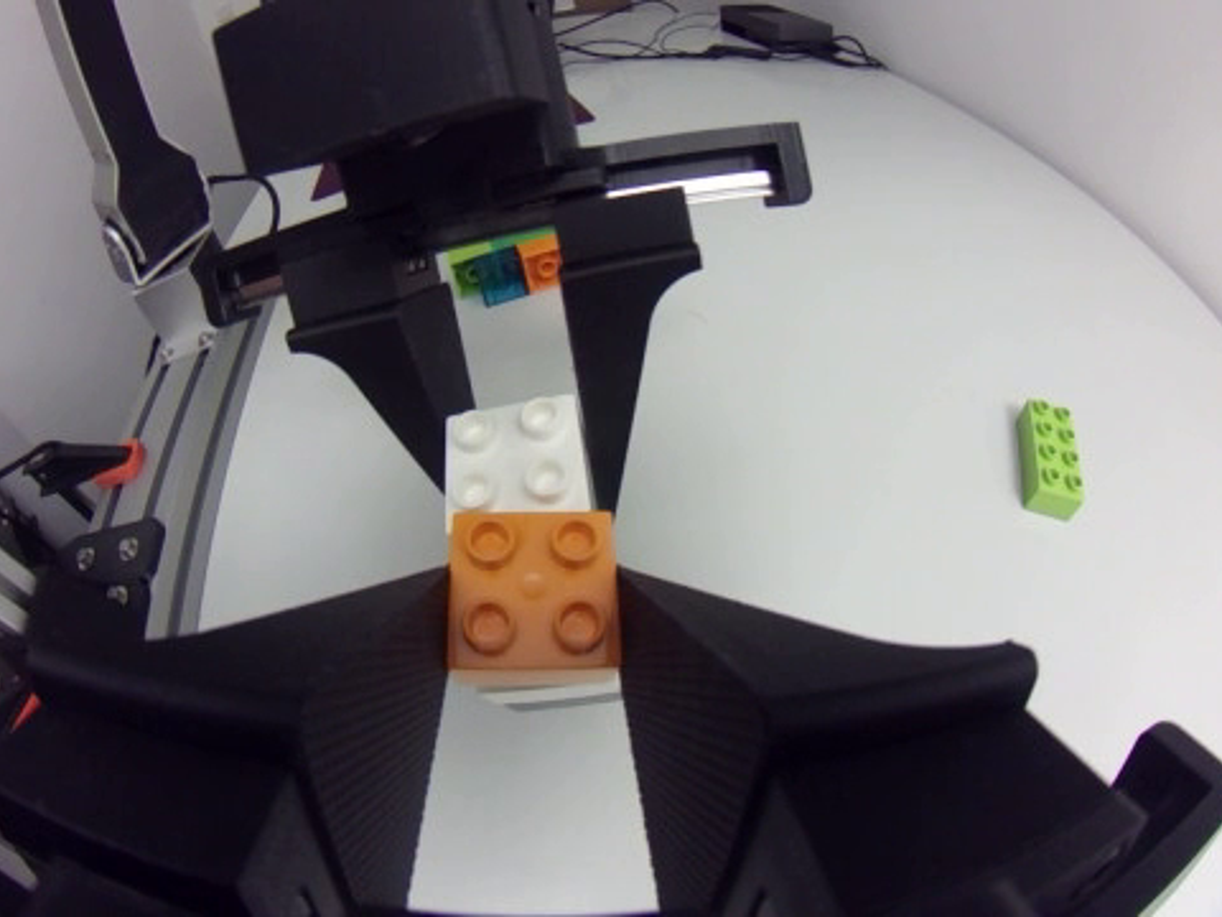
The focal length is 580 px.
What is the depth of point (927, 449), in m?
0.253
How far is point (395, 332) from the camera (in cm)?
12.7
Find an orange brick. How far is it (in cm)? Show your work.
Pixel: (533, 622)
Edge pixels: (534, 513), (534, 671)
Span in the image = 671 − 513 = 158 px
Physical span ≈ 2.9 cm
Distance = focal length × physical span / span in the image = 580 × 2.9 / 158 = 10.6 cm
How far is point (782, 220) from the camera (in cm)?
40.7
